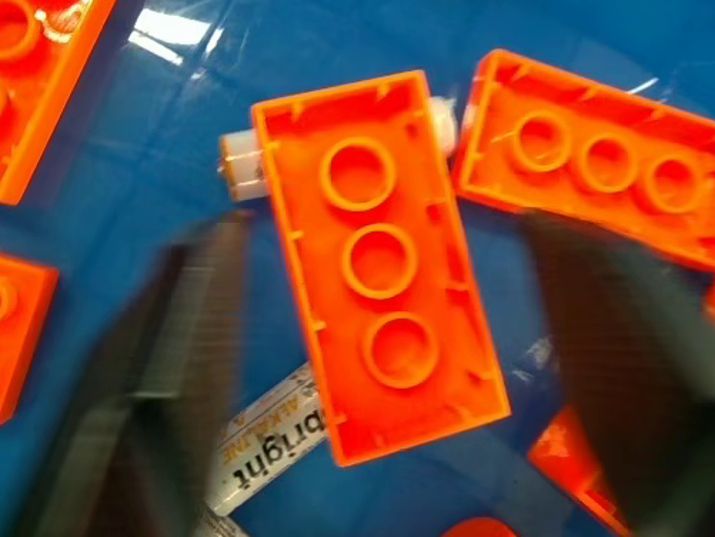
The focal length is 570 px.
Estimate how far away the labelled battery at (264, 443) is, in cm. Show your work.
Real size ~ 1.3 cm
Opposite edges: (241, 413), (285, 469)
Size in pixels = sqrt((285 - 241)**2 + (469 - 413)**2) = 71 px
Depth = focal length * real size / size in pixels = 570 * 1.3 / 71 = 10.4 cm
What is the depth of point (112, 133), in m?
0.116
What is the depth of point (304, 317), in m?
0.094
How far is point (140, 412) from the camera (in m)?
0.061
